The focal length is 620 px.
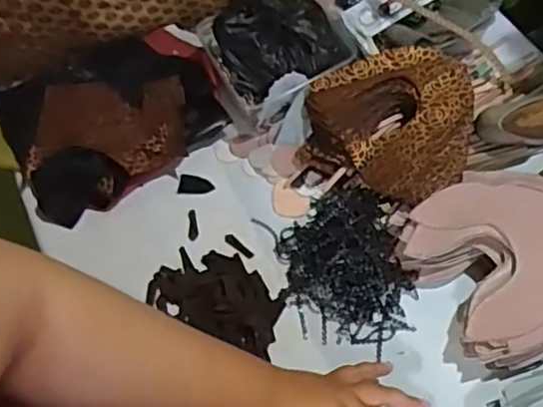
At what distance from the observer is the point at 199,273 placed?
69.6 cm

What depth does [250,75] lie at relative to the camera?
768 mm

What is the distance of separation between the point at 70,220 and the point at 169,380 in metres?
0.32

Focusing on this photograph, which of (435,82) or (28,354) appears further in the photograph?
(435,82)

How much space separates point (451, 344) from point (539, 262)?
12.1cm

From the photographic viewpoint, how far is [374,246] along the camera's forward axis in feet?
2.22

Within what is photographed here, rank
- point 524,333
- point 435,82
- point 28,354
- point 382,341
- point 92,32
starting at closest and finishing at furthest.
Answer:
point 28,354
point 524,333
point 382,341
point 435,82
point 92,32

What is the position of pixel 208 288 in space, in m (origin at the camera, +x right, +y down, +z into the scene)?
(-0.067, 0.090, 0.658)

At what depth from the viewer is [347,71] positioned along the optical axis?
2.418ft

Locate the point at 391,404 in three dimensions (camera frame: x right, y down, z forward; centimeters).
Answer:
(10.7, 18.0, 55.5)

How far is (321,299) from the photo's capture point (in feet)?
2.19

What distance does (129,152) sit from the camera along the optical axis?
29.36 inches

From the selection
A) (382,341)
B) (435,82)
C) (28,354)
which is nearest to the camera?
(28,354)

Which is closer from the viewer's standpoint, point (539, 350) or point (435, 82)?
point (539, 350)

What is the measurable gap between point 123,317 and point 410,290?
333 mm

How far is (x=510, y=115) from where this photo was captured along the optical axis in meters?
0.68

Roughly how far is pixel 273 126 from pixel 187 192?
0.14m

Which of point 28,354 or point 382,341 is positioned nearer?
point 28,354

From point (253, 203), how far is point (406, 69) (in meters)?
0.24

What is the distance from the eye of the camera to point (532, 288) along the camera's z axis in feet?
1.98

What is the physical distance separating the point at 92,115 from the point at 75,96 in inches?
1.76

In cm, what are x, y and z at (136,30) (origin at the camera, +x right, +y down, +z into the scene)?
(-19.0, -24.4, 88.2)

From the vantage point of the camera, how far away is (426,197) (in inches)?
26.17
